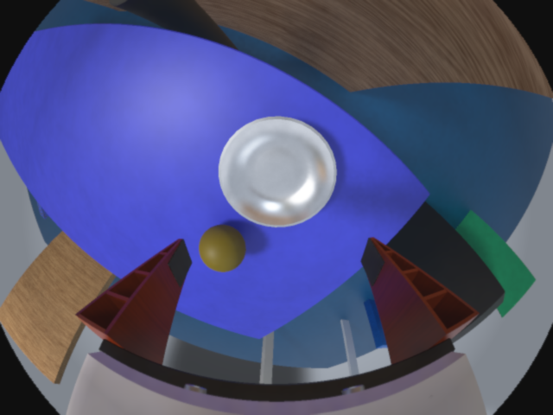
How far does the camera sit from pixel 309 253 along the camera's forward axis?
0.958 ft

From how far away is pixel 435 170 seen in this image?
3.511 feet

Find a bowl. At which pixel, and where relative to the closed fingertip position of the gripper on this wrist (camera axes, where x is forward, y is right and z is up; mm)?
(277,171), offset (128, 2, 67)

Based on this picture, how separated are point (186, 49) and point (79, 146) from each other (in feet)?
0.933

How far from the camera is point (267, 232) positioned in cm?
27.2

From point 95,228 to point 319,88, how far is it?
1153mm

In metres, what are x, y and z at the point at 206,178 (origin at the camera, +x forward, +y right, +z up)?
(0.232, -0.092, 0.038)

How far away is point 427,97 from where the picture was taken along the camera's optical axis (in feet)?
2.666

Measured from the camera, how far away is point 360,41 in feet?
1.128

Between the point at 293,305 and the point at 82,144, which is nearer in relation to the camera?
the point at 82,144

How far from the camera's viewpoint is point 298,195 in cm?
23.4

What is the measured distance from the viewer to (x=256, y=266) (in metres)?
0.311

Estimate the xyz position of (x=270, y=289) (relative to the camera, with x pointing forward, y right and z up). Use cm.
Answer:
(34.4, -1.3, -16.1)

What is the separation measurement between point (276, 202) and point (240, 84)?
0.499 ft

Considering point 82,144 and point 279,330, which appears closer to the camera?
point 82,144

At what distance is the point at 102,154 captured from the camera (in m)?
0.209

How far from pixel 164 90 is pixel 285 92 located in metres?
0.152

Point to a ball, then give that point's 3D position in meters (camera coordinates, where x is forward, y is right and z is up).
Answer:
(222, 248), at (0.216, -0.066, -0.050)

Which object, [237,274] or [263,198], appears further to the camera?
[237,274]
